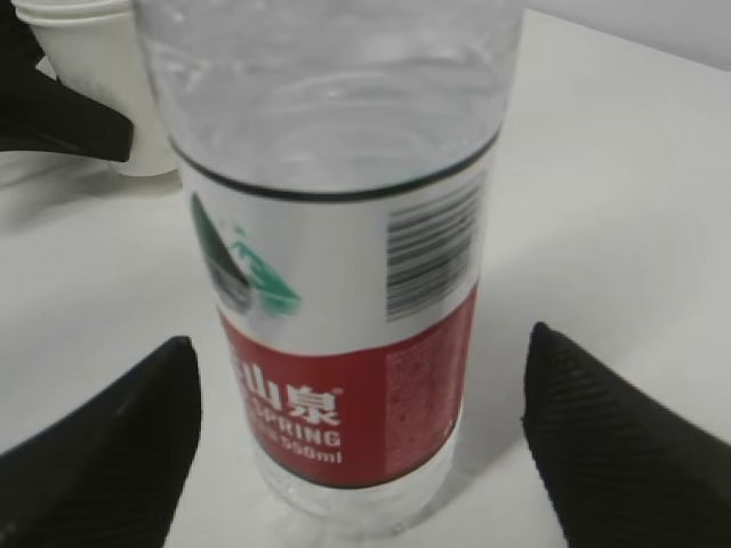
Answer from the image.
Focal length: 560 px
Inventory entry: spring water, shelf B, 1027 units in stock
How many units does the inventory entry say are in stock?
1027 units
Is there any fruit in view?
No, there isn't.
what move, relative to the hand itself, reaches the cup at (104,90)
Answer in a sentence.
4.7 inches to the left, 1.3 inches up and 7.1 inches forward to get there.
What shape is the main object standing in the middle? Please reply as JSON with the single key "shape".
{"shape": "cylinder"}
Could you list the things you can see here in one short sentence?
I can see a clear bottle with a red and white label, white cups, black gripper fingers and a white surface.
